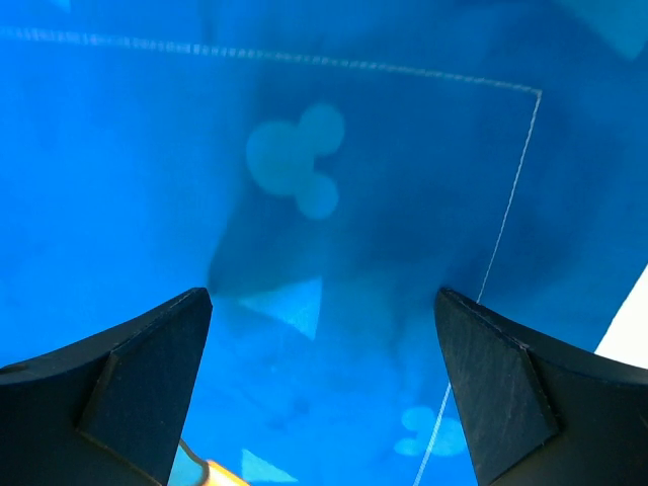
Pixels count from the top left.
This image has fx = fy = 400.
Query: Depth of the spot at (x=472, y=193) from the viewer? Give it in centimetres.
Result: Roughly 12.3 centimetres from the viewpoint.
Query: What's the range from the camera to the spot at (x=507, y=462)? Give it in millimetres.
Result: 90 millimetres from the camera.
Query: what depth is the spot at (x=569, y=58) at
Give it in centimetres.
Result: 10.2 centimetres.
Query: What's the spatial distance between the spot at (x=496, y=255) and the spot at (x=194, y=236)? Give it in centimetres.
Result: Estimated: 10.5 centimetres.
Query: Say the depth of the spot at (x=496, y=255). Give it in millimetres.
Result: About 132 millimetres from the camera.
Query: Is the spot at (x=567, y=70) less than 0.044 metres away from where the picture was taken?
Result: no
